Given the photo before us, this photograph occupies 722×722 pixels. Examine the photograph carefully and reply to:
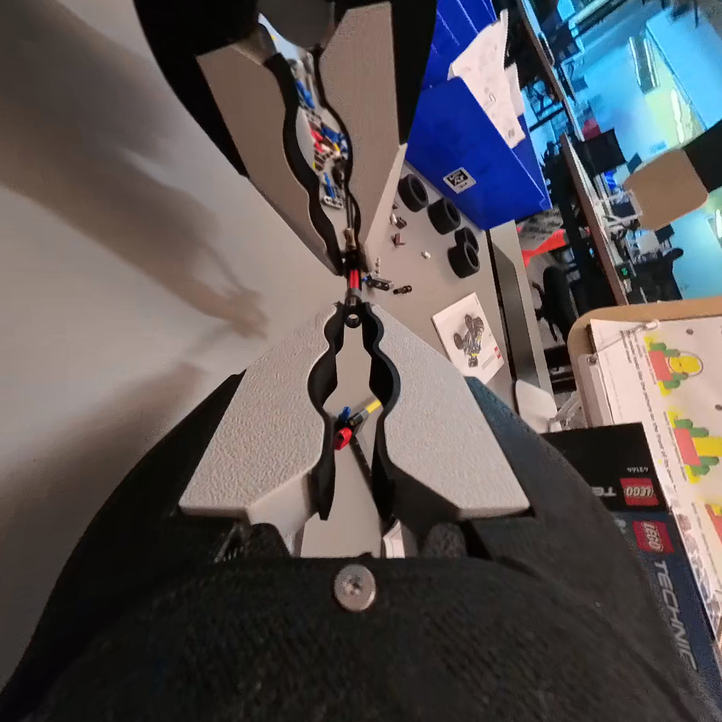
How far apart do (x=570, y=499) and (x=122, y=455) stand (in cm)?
16.6

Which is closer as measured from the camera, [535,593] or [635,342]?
[535,593]

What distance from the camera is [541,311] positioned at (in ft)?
7.763

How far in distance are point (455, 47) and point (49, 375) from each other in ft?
2.044

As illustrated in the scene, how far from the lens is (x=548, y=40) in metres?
2.950

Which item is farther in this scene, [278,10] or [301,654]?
[278,10]

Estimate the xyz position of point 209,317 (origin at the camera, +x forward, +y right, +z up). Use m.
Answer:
(0.196, -0.085, 0.026)

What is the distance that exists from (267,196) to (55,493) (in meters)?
0.141

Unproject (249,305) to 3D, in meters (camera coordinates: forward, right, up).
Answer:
(0.218, -0.070, 0.036)

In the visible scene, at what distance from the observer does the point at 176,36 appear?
4.17 inches

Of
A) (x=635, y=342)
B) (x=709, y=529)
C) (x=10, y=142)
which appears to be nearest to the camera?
(x=10, y=142)

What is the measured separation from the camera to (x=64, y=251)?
0.152 meters

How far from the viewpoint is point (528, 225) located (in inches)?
98.66

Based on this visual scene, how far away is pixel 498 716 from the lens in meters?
0.042

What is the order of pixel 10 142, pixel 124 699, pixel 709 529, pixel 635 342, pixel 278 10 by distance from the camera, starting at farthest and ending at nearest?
pixel 635 342 → pixel 709 529 → pixel 10 142 → pixel 278 10 → pixel 124 699

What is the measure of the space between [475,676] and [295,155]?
0.158 m

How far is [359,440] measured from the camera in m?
0.248

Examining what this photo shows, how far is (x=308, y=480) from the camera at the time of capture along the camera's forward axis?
0.071 metres

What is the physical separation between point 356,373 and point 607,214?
2.171 meters

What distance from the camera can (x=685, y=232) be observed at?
16.283 ft

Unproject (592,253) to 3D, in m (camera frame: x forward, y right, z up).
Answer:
(1.780, 1.159, 0.550)

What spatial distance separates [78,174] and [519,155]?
24.74 inches

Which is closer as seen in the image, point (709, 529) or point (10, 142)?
point (10, 142)
